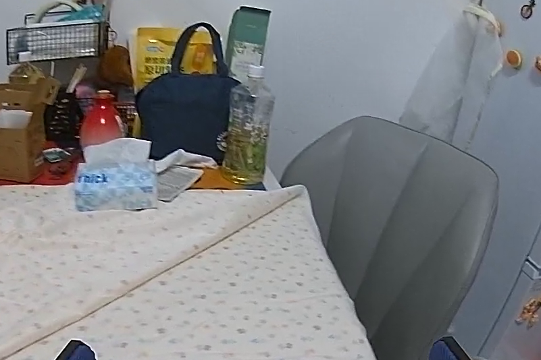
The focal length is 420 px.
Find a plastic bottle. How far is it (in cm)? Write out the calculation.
Location: (248, 124)
Edge pixels: (229, 123), (269, 129)
Size in the image = √((269 − 229)² + (129 − 123)²) = 40 px
True size ≈ 7.9 cm
Depth = focal length × true size ÷ size in the image = 420 × 7.9 ÷ 40 = 83.0 cm
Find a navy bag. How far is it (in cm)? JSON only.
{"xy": [187, 113], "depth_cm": 82.7}
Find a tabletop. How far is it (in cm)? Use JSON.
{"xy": [191, 334], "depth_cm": 44.6}
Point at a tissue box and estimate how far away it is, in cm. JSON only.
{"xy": [115, 185], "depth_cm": 63.2}
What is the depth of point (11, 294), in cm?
44.6
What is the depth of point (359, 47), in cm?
116.8
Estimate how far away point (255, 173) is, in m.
0.84
